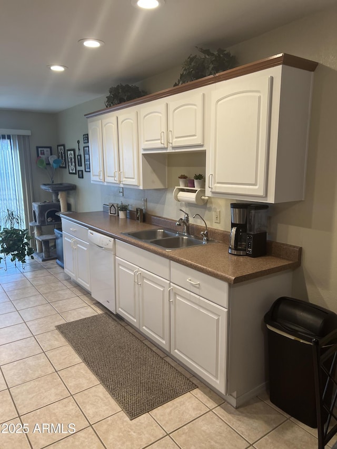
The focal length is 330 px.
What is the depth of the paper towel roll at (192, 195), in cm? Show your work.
Edges: (172, 194), (208, 197)
True size ≈ 31.6 cm
Apparent size = √((208 − 172)² + (197 − 194)²) = 36 px
Distance from the camera = focal length × true size / apparent size = 330 × 31.6 / 36 = 289.7 cm
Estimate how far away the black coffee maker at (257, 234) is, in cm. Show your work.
Edges: (258, 204), (256, 257)
True size ≈ 37.0 cm
Apparent size = √((258 − 256)² + (257 − 204)²) = 53 px
Distance from the camera = focal length × true size / apparent size = 330 × 37.0 / 53 = 230.4 cm
